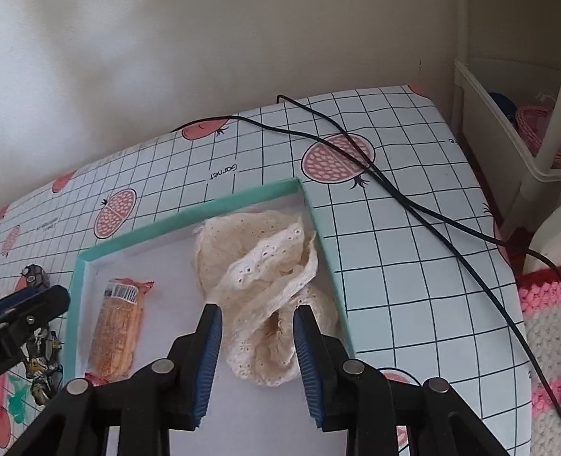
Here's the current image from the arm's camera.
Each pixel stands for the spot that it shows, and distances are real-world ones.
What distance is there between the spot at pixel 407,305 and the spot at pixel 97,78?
It comes to 48.9 cm.
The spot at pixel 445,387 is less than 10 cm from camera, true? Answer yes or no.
Yes.
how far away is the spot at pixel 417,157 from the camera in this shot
The camera is 23.8 cm from the spot at pixel 417,157.
